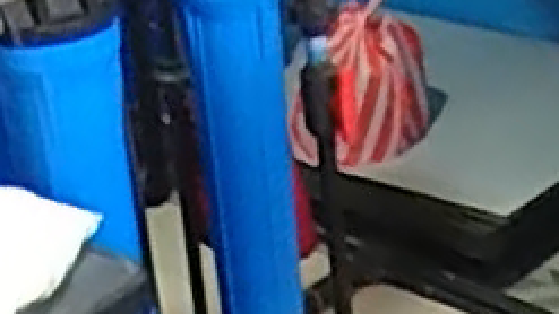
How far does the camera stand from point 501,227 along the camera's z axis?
237.7cm

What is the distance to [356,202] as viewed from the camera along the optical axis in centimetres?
247.7

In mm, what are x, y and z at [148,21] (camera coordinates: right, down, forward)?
(-157, -164, 1610)

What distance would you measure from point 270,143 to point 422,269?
3.275 ft

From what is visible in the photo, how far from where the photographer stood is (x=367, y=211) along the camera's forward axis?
245.9 cm

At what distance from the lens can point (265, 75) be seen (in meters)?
1.453

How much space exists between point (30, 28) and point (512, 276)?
4.510 ft

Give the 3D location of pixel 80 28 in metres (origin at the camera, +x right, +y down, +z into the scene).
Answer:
(-0.184, -0.119, 1.242)

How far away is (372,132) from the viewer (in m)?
2.604

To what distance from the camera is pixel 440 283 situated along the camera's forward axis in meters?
2.425

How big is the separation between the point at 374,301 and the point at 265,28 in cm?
108.0

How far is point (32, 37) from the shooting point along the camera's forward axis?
1.210m

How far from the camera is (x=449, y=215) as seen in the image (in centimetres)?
242.6

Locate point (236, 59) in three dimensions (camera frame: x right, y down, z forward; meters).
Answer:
(-0.046, -0.104, 1.421)

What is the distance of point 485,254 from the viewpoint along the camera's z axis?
94.44 inches
